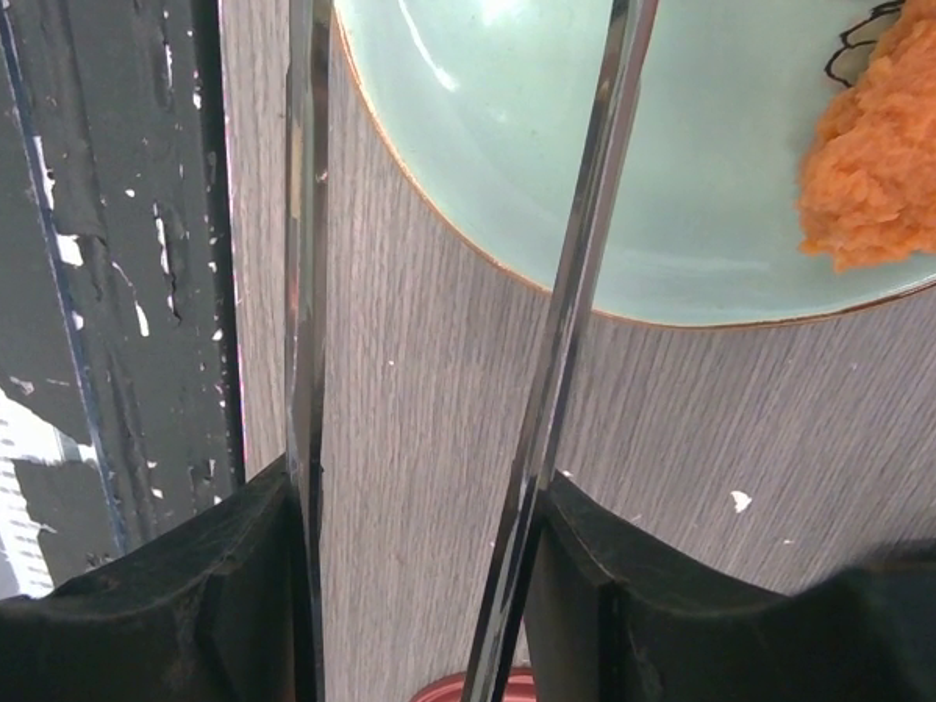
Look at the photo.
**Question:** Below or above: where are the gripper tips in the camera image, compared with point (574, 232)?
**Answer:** below

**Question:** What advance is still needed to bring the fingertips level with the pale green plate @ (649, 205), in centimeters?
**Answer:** 7.1 cm

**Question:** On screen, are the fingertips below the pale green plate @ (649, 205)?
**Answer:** yes

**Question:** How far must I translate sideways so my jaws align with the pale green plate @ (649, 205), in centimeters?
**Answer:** 6.3 cm right

